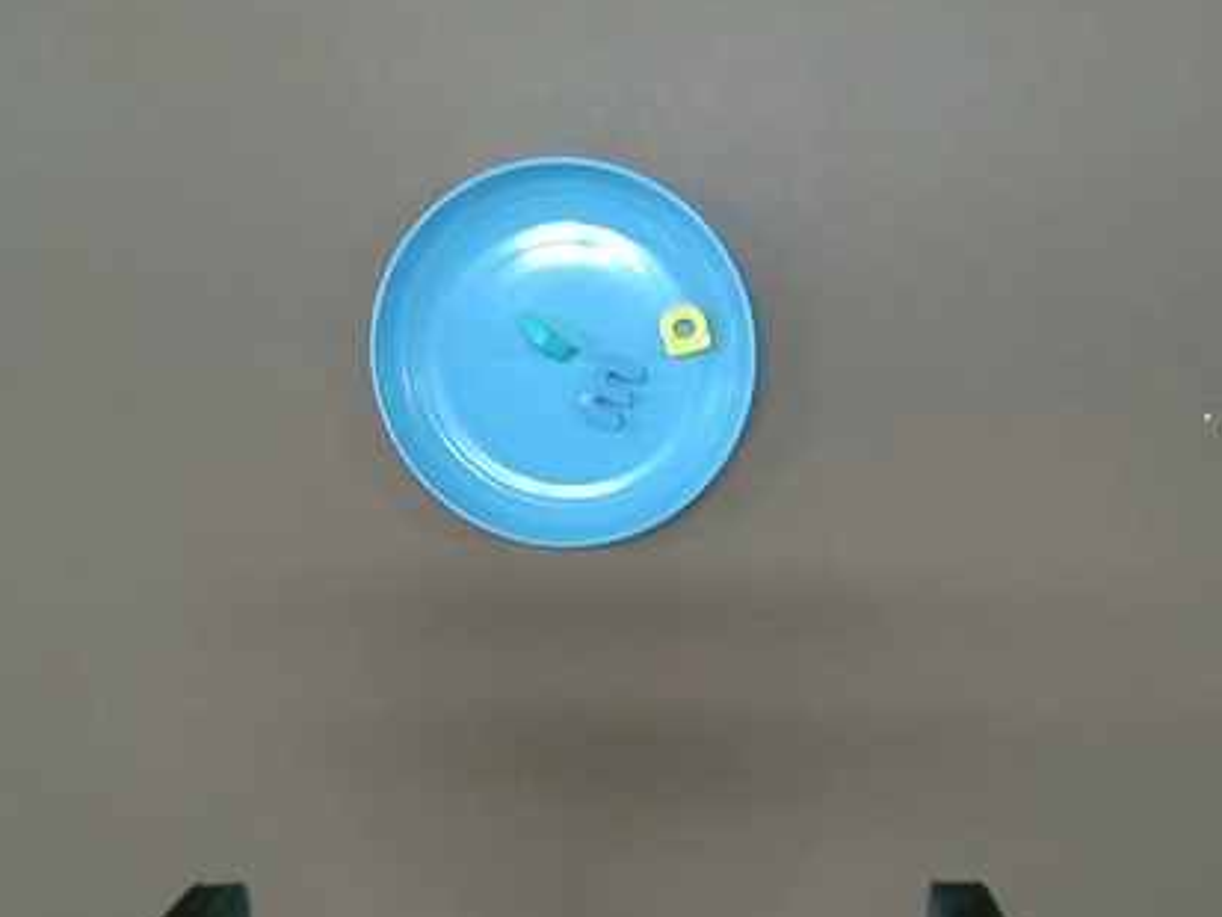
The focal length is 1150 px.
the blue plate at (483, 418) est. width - 19.9 cm
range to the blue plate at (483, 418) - 60.5 cm
